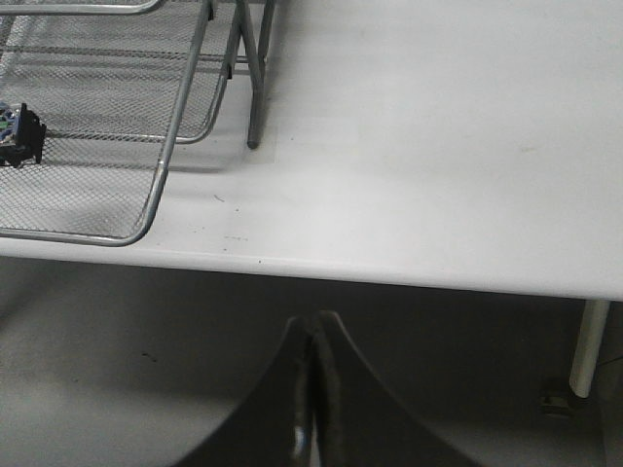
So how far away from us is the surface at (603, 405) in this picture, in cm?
Roughly 91.1 cm
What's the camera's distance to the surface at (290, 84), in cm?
Roughly 47.4 cm
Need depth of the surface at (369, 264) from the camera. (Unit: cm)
Roughly 39.0 cm
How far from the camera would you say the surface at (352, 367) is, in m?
Roughly 0.086 m
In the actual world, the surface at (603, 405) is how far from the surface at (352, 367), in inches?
Roughly 41.0 in
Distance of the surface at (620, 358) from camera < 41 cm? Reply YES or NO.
NO
